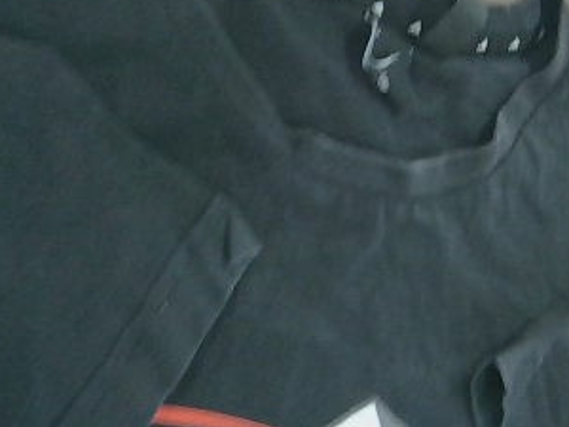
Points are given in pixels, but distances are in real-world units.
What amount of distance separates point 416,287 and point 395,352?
0.026 metres

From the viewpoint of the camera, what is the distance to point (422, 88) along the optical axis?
354 mm

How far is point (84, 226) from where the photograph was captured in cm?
27.3

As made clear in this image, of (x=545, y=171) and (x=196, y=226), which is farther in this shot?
(x=545, y=171)

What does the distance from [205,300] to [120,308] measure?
0.029m

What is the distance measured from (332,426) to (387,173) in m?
0.094

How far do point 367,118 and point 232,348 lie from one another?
0.102 metres

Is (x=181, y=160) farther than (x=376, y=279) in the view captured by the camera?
No

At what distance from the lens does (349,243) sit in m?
0.322

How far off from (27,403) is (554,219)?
235 mm

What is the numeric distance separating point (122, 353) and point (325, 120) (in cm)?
11.2

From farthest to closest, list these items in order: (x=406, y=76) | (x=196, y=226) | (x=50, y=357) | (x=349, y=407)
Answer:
1. (x=406, y=76)
2. (x=349, y=407)
3. (x=196, y=226)
4. (x=50, y=357)

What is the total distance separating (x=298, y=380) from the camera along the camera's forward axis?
304 millimetres

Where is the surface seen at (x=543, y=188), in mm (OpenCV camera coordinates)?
(114, -11, 383)

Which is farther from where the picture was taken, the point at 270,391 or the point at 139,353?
the point at 270,391

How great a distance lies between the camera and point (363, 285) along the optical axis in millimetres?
323

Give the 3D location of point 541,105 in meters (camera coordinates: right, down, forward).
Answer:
(0.115, -0.048, 0.386)

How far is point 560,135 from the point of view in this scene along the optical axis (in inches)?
15.55

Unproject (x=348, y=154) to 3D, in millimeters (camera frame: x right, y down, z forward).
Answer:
(23, -22, 323)

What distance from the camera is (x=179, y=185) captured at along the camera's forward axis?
292 millimetres

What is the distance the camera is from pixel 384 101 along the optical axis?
0.341m

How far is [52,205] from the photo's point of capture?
269 millimetres

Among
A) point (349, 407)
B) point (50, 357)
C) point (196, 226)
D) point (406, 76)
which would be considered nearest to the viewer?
point (50, 357)
